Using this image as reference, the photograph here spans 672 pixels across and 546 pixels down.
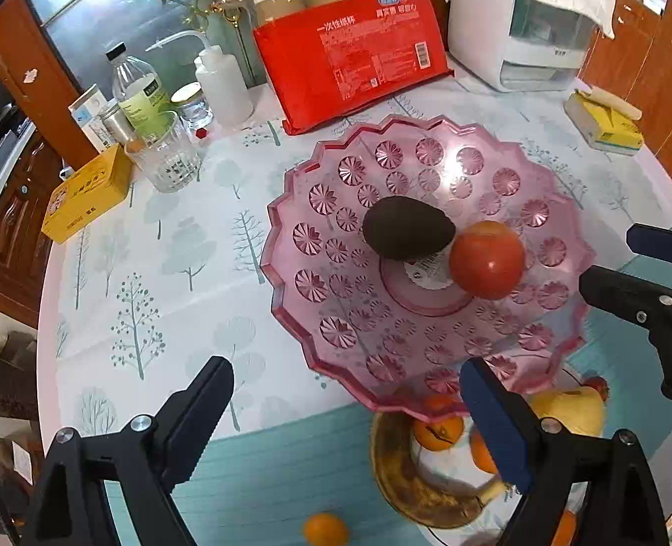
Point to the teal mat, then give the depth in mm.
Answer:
(255, 478), 214 mm

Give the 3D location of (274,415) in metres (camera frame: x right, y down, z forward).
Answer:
(-0.053, 0.121, 0.237)

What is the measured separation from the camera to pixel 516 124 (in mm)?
357

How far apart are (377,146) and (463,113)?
0.198m

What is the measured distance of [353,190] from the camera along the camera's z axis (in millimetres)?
286

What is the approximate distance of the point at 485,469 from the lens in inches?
7.04

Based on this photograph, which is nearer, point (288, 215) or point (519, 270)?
point (519, 270)

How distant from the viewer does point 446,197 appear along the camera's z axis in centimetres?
29.3

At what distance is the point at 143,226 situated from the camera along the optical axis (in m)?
0.345

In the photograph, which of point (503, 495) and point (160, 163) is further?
point (160, 163)

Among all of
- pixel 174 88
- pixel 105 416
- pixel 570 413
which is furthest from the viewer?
pixel 174 88

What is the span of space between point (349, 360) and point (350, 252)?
0.109m

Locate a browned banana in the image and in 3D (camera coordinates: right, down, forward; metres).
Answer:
[409, 478], at (0.053, 0.149, 0.181)

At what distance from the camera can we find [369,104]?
392mm

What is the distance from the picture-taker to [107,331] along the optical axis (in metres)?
0.287

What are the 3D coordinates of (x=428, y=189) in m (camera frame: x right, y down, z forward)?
(0.094, -0.086, 0.296)

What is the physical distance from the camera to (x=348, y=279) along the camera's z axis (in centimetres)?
26.2

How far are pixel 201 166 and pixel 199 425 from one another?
38.4 centimetres

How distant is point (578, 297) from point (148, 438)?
10.78 inches
